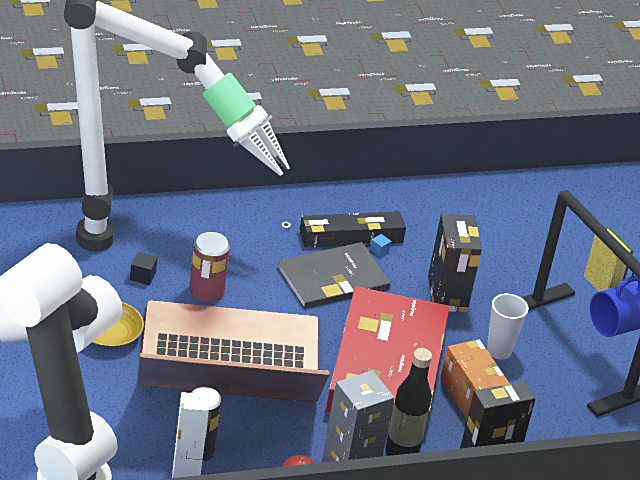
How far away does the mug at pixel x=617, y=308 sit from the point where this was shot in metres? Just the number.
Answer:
3.65
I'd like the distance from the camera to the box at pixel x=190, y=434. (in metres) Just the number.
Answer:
3.38
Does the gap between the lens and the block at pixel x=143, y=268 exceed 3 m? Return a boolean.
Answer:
true
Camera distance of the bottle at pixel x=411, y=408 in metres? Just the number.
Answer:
3.49
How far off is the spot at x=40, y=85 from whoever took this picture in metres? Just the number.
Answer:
5.46
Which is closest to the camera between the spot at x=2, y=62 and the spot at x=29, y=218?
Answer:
spot at x=29, y=218
